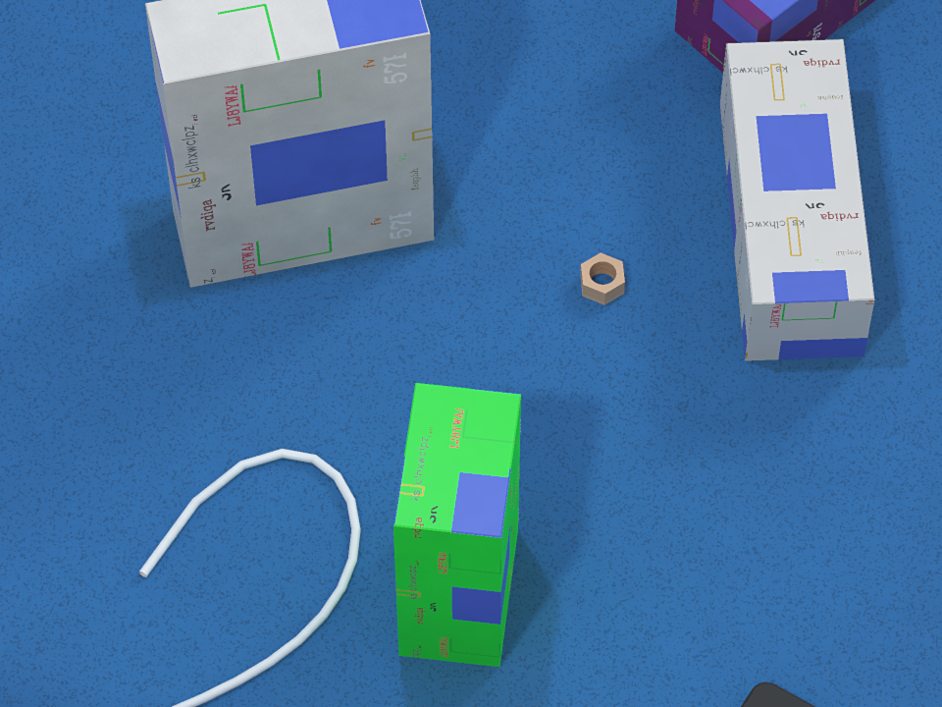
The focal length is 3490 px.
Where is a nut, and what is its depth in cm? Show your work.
Pixel: (602, 267)
Edge pixels: (599, 253), (605, 303)
Apparent size = sqrt((605 - 599)^2 + (303 - 253)^2) = 50 px
True size: about 3.2 cm
Distance from the camera = focal length * true size / apparent size = 3490 * 3.2 / 50 = 223.4 cm
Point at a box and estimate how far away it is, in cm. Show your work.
Pixel: (293, 130)
Edge pixels: (164, 145), (431, 109)
Apparent size = sqrt((431 - 164)^2 + (145 - 109)^2) = 269 px
True size: about 15.7 cm
Distance from the camera = focal length * true size / apparent size = 3490 * 15.7 / 269 = 203.7 cm
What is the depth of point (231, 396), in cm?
210.4
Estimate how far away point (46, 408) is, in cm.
210.0
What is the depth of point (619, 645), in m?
2.018
